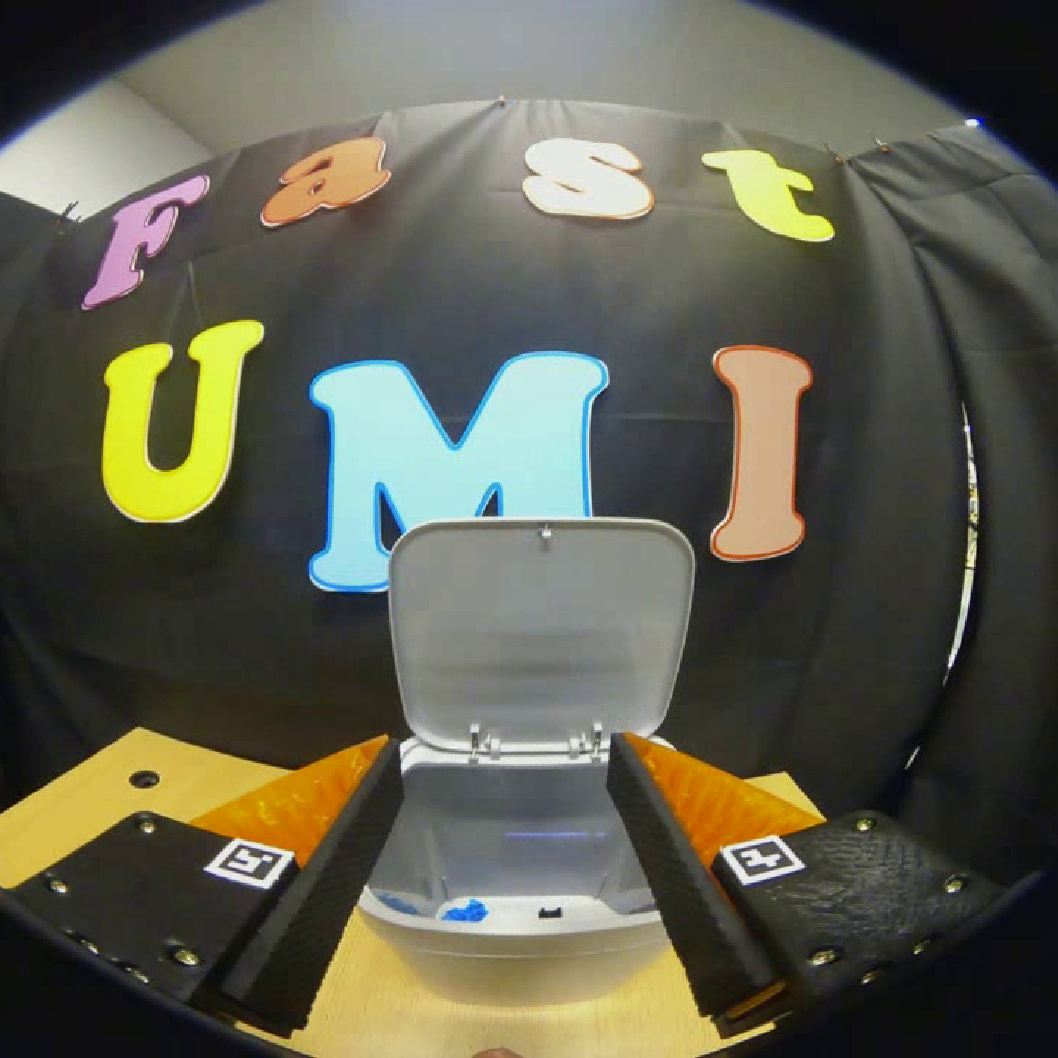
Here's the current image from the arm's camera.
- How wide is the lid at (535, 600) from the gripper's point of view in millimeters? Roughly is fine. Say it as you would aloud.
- one hundred ninety-two millimetres
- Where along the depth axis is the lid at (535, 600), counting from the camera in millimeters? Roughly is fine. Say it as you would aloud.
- two hundred eighty-one millimetres
